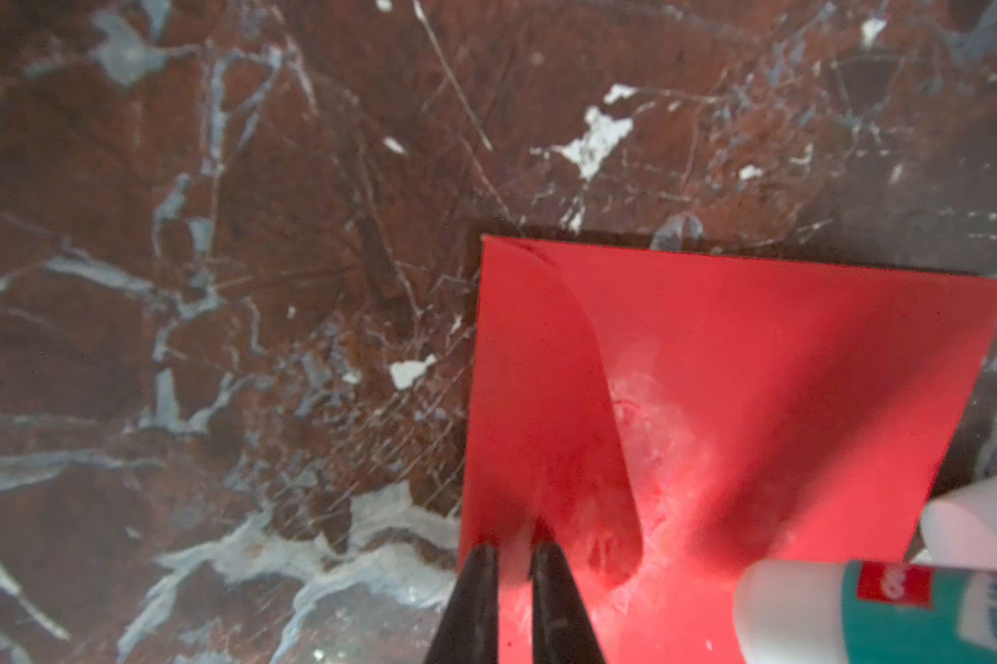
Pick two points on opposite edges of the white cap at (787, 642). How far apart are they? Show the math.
True size ≈ 1.9 cm
Edges: (742, 650), (843, 634)
Apparent size = √((843 - 742)² + (650 - 634)²) = 102 px
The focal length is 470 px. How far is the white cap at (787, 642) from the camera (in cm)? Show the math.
Depth = focal length × true size / apparent size = 470 × 1.9 / 102 = 8.8 cm
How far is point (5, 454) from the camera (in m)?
0.078
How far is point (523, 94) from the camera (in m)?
0.075
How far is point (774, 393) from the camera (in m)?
0.097
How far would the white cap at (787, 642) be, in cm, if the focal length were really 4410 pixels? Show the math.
Depth = focal length × true size / apparent size = 4410 × 1.9 / 102 = 82.1 cm
